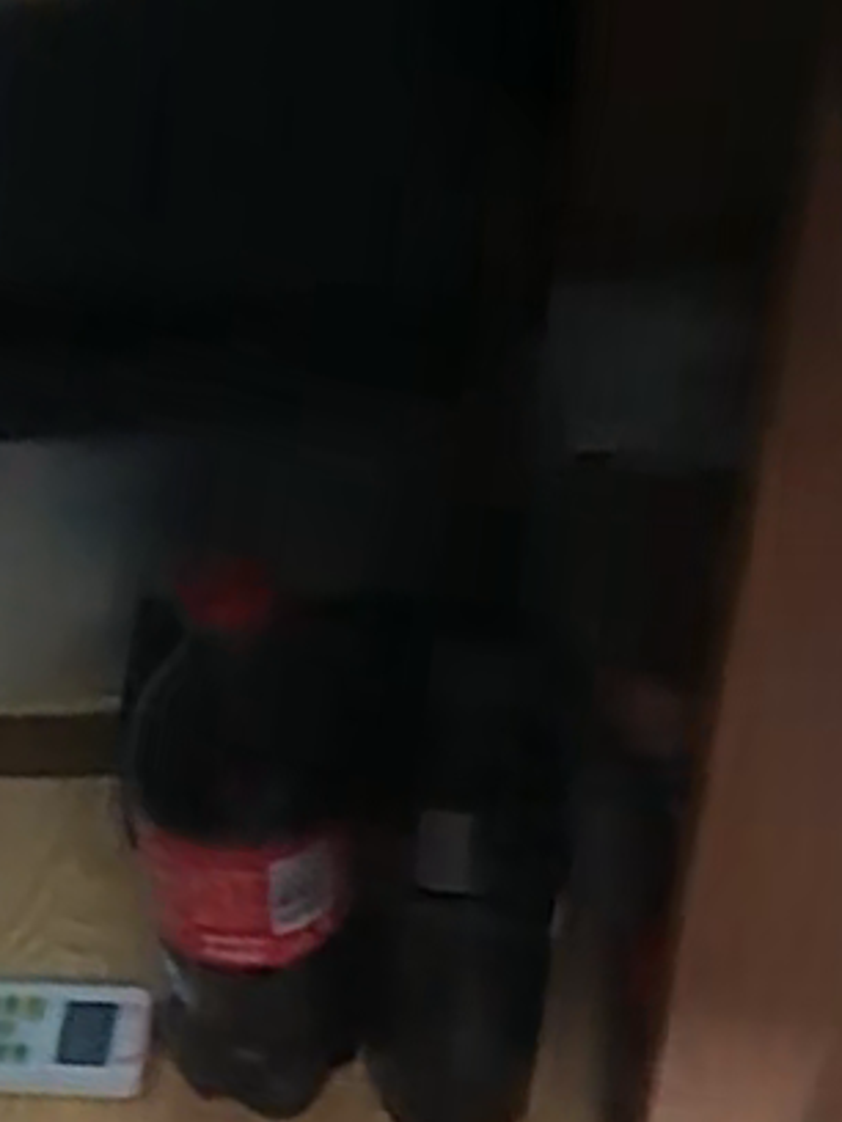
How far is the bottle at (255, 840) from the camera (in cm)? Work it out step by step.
Endpoints: (240, 564), (240, 1106)
Physical size ≈ 22.2 cm
Size in the image = 1106 - 564 = 542 px
Focal length ≈ 1730 px
Distance = focal length × physical size / size in the image = 1730 × 22.2 / 542 = 70.9 cm
